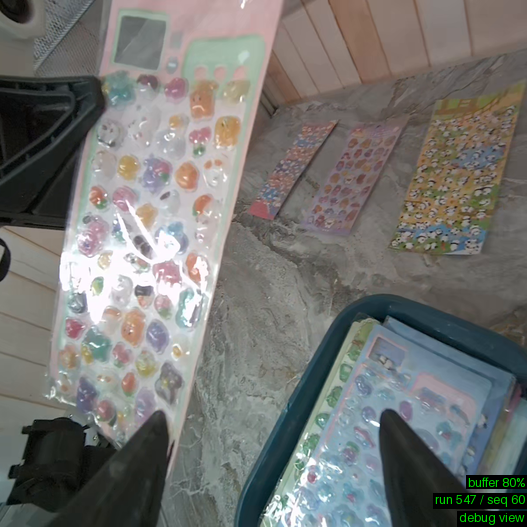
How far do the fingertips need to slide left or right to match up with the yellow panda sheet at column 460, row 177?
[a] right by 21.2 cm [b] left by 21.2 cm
[a]
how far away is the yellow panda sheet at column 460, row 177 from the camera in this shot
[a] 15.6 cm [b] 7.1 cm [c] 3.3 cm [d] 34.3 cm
[d]
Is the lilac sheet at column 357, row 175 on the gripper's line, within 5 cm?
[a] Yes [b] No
[b]
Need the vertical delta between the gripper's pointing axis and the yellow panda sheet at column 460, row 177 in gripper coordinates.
Up by 1.5 cm.
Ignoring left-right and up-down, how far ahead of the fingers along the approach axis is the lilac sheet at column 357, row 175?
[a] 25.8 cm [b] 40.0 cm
[b]
